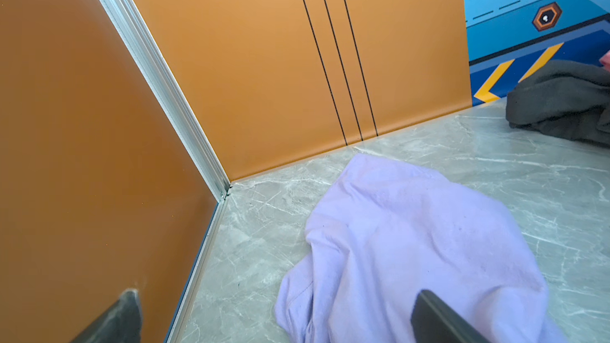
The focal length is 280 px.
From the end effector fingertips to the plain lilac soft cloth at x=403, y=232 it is 0.353 meters.
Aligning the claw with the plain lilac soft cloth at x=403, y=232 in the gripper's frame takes 0.178 meters to the right and 0.190 meters down.
